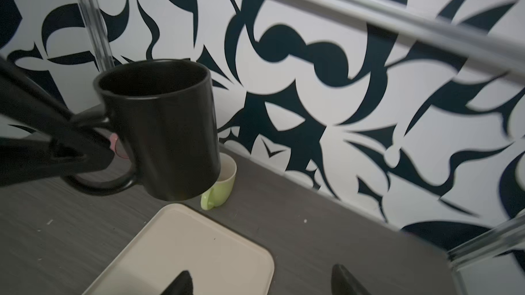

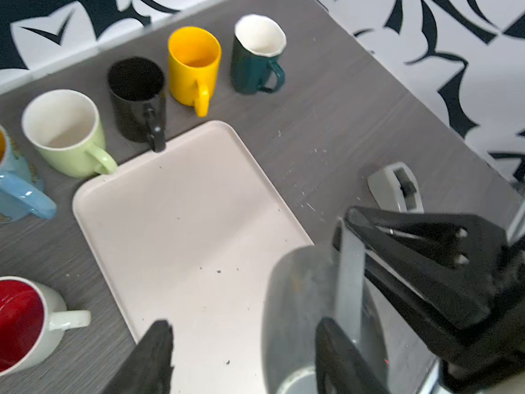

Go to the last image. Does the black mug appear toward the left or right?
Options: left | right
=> left
